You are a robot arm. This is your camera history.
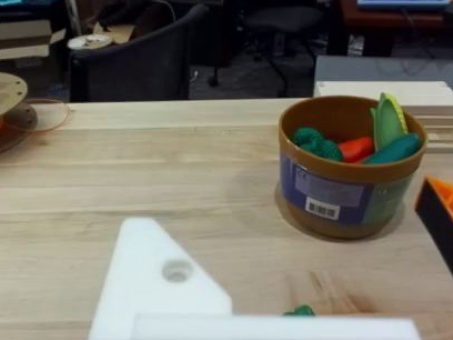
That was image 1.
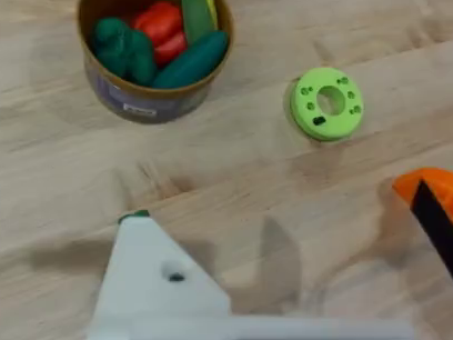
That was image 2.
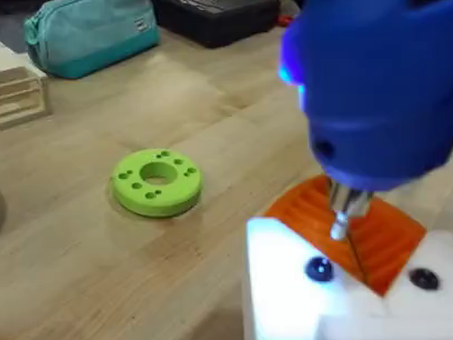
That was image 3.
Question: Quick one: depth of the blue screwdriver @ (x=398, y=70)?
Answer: I'd say 10.8 centimeters.

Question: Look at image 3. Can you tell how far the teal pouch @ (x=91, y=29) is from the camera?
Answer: Roughly 57.9 centimeters.

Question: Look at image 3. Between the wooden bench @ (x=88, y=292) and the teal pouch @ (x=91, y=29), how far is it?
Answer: I'd say 40.6 centimeters.

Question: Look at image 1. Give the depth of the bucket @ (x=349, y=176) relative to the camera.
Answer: About 34.4 centimeters.

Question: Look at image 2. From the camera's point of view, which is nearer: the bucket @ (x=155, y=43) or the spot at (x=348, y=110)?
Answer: The bucket @ (x=155, y=43) is the nearer one.

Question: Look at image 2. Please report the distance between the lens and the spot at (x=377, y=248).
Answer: Maybe 46.5 centimeters.

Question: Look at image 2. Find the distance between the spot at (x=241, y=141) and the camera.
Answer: It's 45.7 centimeters away.

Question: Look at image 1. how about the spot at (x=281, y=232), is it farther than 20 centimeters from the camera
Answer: Yes

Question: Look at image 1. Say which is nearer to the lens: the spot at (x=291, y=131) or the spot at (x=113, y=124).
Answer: The spot at (x=291, y=131) is closer.

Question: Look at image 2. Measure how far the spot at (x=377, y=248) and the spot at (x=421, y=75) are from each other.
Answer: Around 24.7 centimeters.

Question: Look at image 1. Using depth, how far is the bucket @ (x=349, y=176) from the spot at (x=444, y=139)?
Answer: The distance is about 25.6 centimeters.

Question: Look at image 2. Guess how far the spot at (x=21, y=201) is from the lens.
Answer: Maybe 38.6 centimeters.

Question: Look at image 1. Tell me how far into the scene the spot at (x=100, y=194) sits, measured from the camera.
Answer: Approximately 46.7 centimeters.

